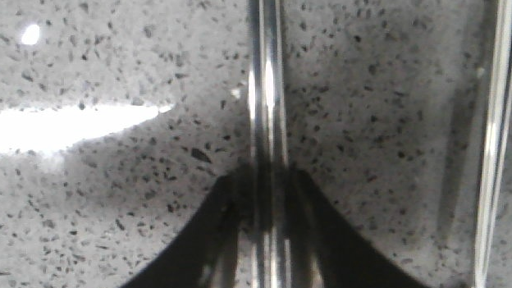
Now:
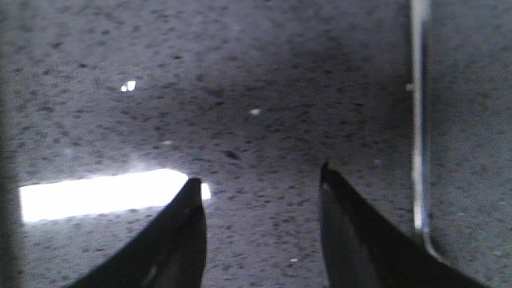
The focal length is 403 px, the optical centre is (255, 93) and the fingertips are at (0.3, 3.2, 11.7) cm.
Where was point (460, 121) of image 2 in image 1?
out of view
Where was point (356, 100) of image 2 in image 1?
[397, 86]
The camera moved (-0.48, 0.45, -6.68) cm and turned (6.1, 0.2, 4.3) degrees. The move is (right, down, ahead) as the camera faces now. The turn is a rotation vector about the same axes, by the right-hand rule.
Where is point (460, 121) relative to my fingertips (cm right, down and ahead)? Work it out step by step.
Match in image 1: out of view, so can't triangulate
Depth by eye ≈ 19.2 cm
Right of the camera = (x - centre x) × depth / focal length = (460 - 255) × 19.2 / 403 = 9.8 cm
Down from the camera = (y - centre y) × depth / focal length = (121 - 93) × 19.2 / 403 = 1.3 cm
Offset = (right, down, depth) - fingertips = (9.8, 1.3, 19.2) - (0.3, 3.2, 11.7) = (9.5, -1.9, 7.5) cm
Would closing now pinch that exact spot? no
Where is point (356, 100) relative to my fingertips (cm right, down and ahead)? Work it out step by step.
Match in image 1: (397, 86)
Lens distortion: small
Without the rotation = (397, 86) rotated by (-6.1, -0.2, -4.3) degrees = (396, 118)
Parallax in x = 396 - 356 = 40 px
Pixels from centre = 396 - 255 = 141 px
Depth = (focal length × move right - pixels from centre × move ahead) / parallax = (403 × (-0.48) - 141 × (-6.68)) / 40 = (-193.44 - (-941.88)) / 40 = 748.44 / 40 = 18.7 cm
Right of the camera = (x - centre x) × depth / focal length = (356 - 255) × 18.7 / 403 = 4.7 cm
Down from the camera = (y - centre y) × depth / focal length = (100 - 93) × 18.7 / 403 = 0.3 cm
Offset = (right, down, depth) - fingertips = (4.7, 0.3, 18.7) - (0.3, 3.2, 11.7) = (4.4, -2.9, 7.0) cm
Would closing now pinch that exact spot? no
